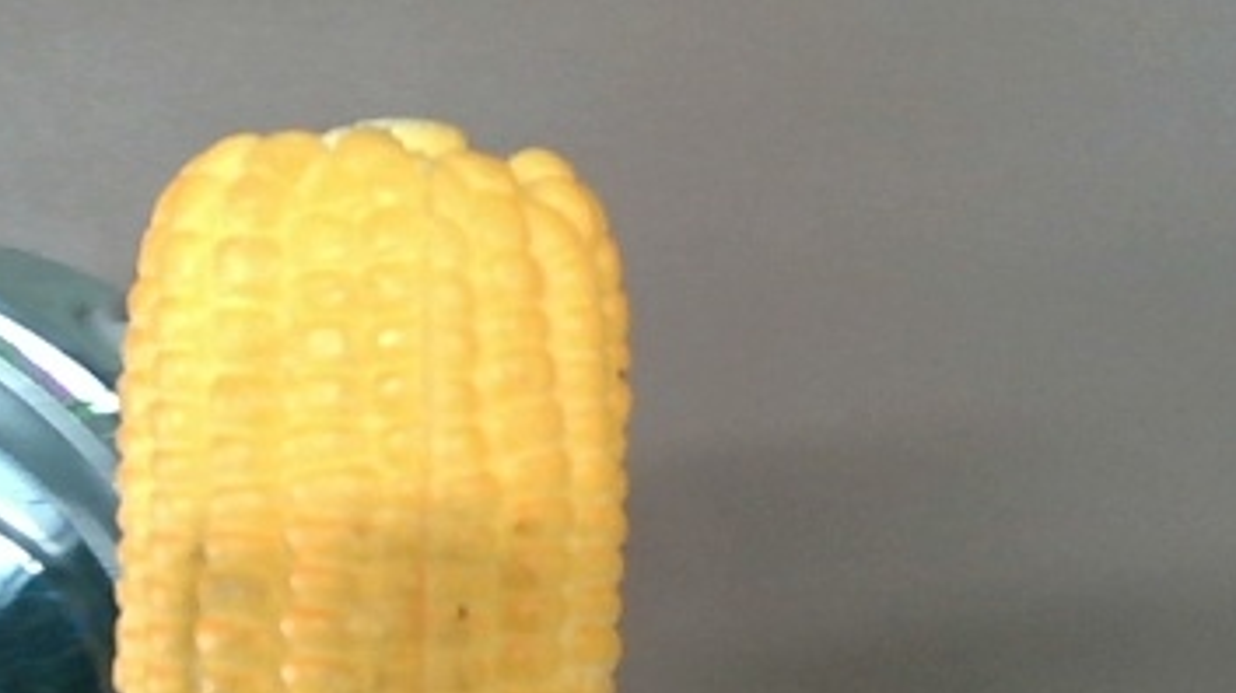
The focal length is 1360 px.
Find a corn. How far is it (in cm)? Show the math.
Pixel: (372, 386)
Edges: (117, 670), (610, 678)
Apparent size = √((610 - 117)² + (678 - 670)²) = 493 px
Physical size ≈ 4.6 cm
Distance from the camera = focal length × physical size / apparent size = 1360 × 4.6 / 493 = 12.7 cm
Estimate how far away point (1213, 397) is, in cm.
38.7
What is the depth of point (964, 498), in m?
0.39
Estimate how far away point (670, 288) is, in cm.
39.1
